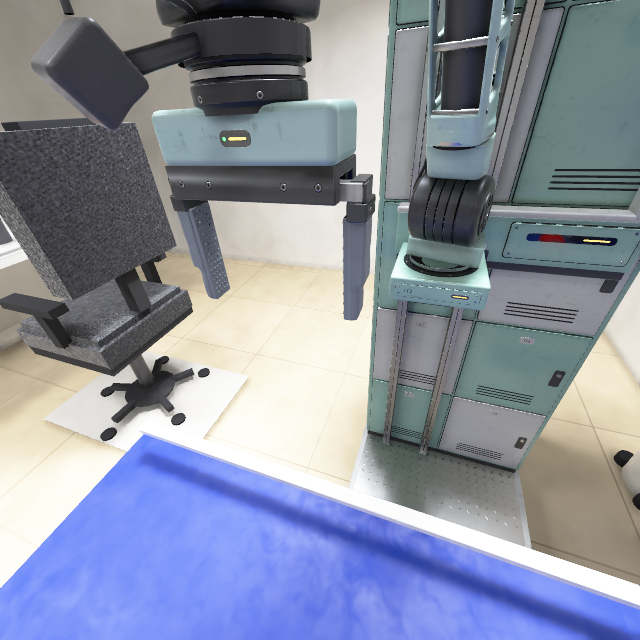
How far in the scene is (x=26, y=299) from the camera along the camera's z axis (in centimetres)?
109.8

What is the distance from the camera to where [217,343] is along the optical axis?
81.80 inches

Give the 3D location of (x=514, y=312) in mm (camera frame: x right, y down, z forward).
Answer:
(491, -19, 764)

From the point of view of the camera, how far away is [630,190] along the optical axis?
562 millimetres

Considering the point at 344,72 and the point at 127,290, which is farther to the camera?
the point at 344,72

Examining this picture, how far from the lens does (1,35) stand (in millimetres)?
2123

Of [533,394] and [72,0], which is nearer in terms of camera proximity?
[533,394]

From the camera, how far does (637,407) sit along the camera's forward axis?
1.487 meters

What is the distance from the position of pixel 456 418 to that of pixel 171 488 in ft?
2.927

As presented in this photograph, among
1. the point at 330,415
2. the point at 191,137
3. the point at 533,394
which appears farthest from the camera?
the point at 330,415

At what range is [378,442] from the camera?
4.043 ft

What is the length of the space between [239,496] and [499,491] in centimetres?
99.4

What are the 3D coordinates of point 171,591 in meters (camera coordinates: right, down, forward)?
(-0.195, 0.356, 0.397)

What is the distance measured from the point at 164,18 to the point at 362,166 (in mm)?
2443

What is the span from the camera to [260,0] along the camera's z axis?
0.127m

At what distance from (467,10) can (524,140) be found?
322mm

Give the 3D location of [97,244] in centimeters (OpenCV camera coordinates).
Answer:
(-75.0, -25.5, 102.1)

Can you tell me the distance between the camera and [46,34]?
2.350m

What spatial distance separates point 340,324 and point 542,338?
4.815 ft

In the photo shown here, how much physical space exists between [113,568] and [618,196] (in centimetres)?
104.2

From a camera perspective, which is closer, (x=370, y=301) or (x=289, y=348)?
(x=289, y=348)

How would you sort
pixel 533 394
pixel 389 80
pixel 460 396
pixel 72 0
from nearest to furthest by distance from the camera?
pixel 389 80 < pixel 533 394 < pixel 460 396 < pixel 72 0

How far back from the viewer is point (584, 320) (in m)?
0.718
